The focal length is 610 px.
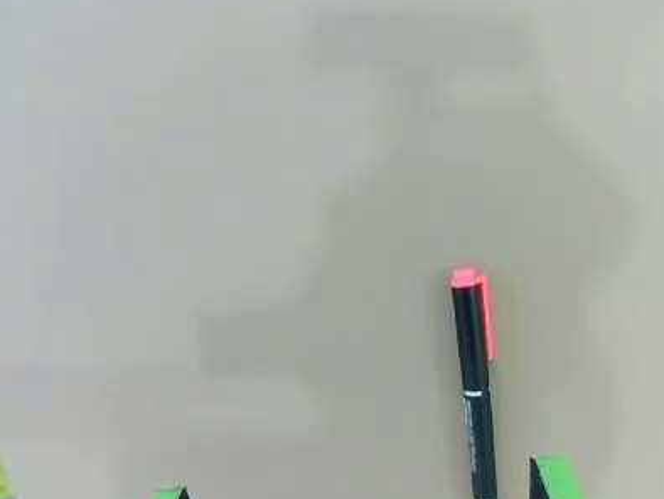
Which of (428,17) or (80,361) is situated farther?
(80,361)

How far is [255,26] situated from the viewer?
9.21 inches

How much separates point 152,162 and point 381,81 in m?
0.101

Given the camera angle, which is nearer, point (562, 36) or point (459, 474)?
point (562, 36)

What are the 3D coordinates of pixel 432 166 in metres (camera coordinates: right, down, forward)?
(0.038, -0.032, 0.229)

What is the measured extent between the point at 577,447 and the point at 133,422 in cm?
20.3

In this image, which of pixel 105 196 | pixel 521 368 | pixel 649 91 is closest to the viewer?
pixel 649 91

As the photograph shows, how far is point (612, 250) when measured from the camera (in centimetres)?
22.0

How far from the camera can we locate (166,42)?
0.242 meters

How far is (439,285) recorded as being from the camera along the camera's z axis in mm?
236

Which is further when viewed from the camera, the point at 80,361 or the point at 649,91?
the point at 80,361

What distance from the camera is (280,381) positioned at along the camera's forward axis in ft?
0.837

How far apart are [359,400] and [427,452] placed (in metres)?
0.037

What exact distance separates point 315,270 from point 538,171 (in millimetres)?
95

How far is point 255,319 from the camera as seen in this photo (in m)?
0.253

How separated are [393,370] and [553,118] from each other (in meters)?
0.118

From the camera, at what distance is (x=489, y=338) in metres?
0.229

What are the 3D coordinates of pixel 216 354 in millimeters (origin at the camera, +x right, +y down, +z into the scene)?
(-50, 45, 259)

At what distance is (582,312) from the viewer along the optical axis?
8.90 inches

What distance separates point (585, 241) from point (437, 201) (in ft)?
0.196

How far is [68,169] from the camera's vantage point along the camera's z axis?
0.854ft

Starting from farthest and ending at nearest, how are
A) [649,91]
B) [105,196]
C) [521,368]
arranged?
1. [105,196]
2. [521,368]
3. [649,91]

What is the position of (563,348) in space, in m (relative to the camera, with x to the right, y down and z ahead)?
(0.092, 0.038, 0.229)
